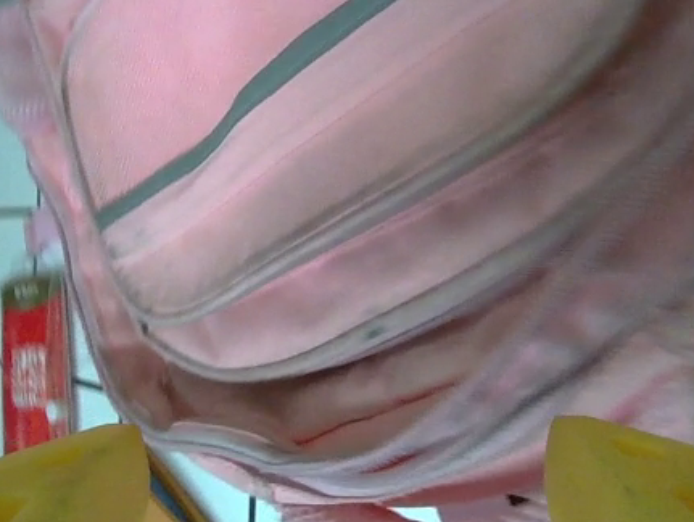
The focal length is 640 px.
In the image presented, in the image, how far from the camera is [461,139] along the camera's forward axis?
16.1 centimetres

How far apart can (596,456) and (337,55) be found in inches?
5.59

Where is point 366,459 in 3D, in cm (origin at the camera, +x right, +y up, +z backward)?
(0.5, -5.1, -16.7)

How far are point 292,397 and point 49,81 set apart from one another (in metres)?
0.188

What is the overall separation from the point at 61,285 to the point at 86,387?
0.201 feet

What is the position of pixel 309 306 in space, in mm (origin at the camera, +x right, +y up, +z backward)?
(-12, -14, -198)

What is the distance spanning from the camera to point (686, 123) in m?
0.145

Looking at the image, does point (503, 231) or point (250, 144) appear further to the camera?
point (250, 144)

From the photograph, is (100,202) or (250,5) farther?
(100,202)

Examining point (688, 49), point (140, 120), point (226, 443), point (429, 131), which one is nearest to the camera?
point (688, 49)

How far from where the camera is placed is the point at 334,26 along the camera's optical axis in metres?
0.188

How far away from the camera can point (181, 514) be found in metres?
0.301

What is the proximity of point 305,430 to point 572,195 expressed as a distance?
0.107 metres

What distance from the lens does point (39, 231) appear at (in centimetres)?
39.7

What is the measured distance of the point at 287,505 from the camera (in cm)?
19.8

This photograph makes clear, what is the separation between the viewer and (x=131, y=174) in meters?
0.246

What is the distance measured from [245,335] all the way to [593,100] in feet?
0.426

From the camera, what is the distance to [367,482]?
0.556 feet

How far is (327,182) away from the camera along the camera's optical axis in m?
0.189

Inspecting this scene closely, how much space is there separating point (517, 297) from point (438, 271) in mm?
21

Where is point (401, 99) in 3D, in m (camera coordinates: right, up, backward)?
(0.015, 0.044, -0.172)

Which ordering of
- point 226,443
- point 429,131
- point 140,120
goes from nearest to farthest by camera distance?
point 429,131
point 226,443
point 140,120

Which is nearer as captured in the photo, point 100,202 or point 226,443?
point 226,443
